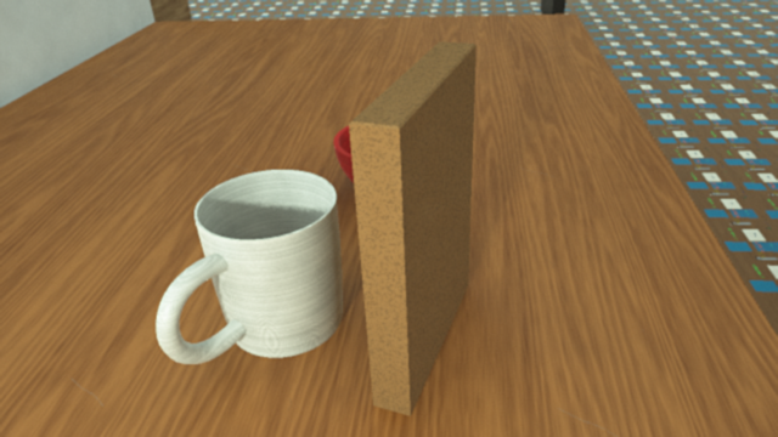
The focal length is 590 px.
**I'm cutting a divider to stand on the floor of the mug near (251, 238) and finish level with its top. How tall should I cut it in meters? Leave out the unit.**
0.072

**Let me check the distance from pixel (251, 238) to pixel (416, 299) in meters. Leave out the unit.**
0.133

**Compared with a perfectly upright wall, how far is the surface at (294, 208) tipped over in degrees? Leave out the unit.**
1

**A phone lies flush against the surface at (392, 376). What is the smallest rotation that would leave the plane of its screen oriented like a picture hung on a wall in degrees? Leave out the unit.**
0

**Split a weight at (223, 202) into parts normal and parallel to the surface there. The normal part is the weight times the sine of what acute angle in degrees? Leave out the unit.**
0

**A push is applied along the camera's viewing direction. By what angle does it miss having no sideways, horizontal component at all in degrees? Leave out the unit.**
58

